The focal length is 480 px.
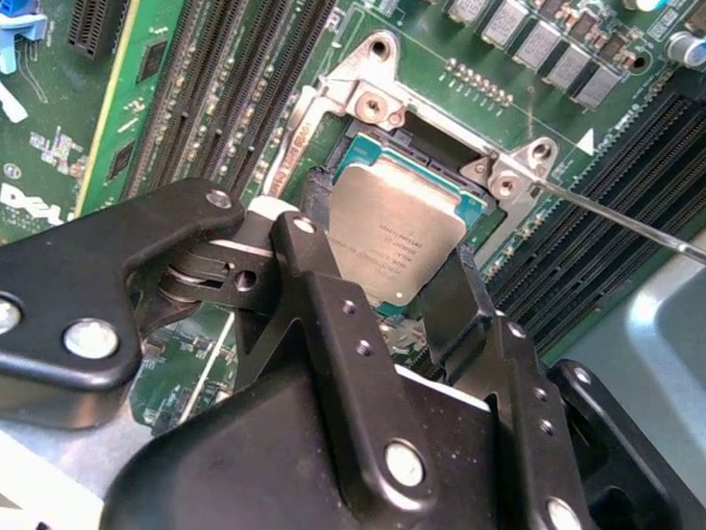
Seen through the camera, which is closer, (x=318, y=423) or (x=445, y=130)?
(x=318, y=423)

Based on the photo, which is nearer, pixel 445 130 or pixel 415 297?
pixel 445 130

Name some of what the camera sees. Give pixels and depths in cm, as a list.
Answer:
- thin lever (638, 226): 10.7 cm
- cpu (394, 229): 14.5 cm

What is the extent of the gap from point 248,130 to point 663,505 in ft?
0.426

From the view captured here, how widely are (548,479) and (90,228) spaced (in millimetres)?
83

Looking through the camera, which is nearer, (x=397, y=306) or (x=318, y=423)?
(x=318, y=423)

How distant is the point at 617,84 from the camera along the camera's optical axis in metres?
0.129

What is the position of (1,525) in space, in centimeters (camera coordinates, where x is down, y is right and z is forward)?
(11.8, -15.9, 21.2)

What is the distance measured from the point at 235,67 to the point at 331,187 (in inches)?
1.62

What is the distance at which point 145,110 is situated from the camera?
127mm

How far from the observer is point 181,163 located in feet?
0.459

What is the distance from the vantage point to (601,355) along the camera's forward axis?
17.0 centimetres

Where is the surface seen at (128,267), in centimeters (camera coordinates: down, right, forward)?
(0.0, -3.5, 7.4)

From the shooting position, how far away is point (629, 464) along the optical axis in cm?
9.6

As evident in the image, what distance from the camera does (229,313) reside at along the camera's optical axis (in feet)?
0.581

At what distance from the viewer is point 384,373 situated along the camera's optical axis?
0.074m

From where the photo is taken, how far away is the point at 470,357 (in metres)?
0.118

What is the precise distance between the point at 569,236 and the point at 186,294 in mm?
119
